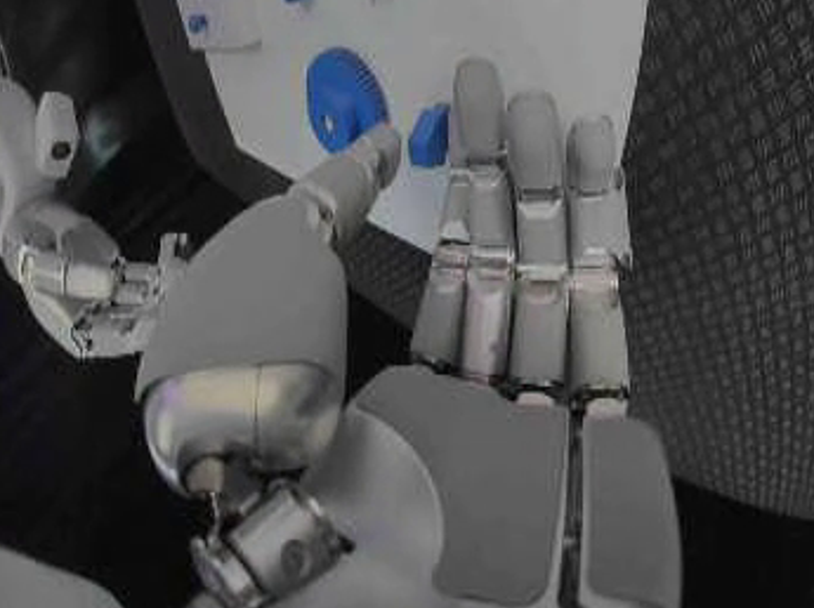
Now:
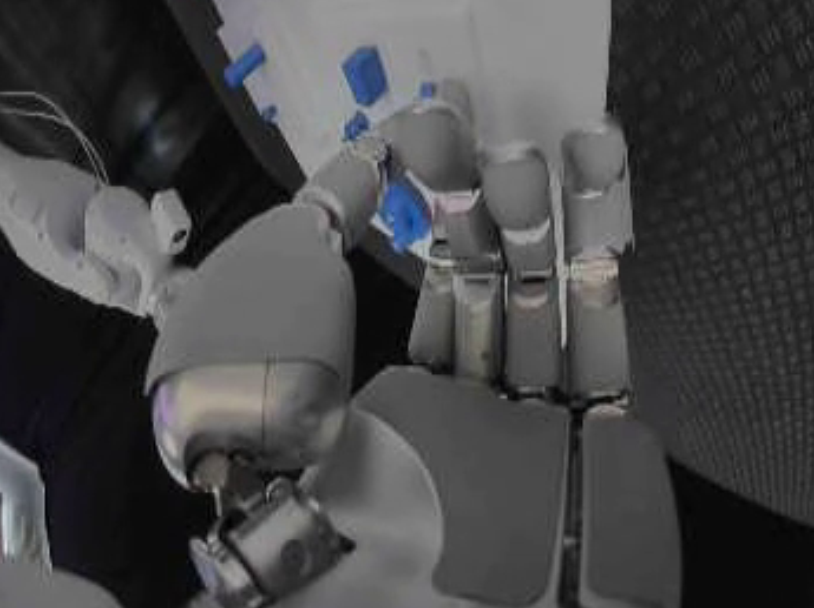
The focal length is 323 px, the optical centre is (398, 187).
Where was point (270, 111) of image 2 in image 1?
[198, 22]
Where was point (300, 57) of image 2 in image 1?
out of view
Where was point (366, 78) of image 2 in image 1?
out of view
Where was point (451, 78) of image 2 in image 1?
out of view
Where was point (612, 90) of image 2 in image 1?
out of view
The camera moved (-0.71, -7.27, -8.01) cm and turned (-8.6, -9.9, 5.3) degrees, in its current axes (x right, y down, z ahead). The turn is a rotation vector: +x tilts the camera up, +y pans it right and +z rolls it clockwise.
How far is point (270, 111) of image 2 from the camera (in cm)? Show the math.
In image 1: (198, 22)
Lens distortion: too large to triangulate
Depth: about 32.3 cm
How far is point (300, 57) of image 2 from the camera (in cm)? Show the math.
In image 1: out of view, so can't triangulate
Depth: about 23.4 cm
